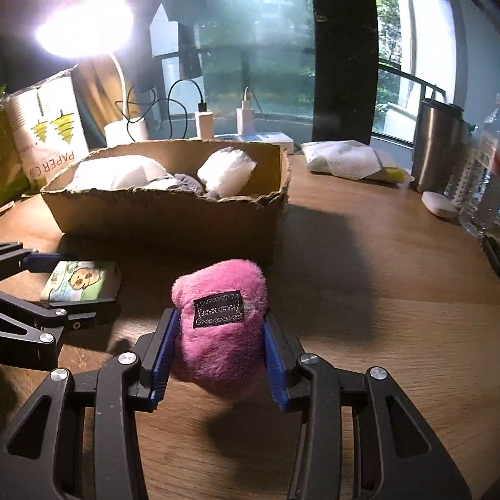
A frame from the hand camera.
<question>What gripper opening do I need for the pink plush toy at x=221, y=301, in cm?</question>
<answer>3.7 centimetres</answer>
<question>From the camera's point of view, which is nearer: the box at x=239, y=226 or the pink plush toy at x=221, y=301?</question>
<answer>the pink plush toy</answer>
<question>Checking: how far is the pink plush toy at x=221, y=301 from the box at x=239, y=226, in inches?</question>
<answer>3.0 inches</answer>
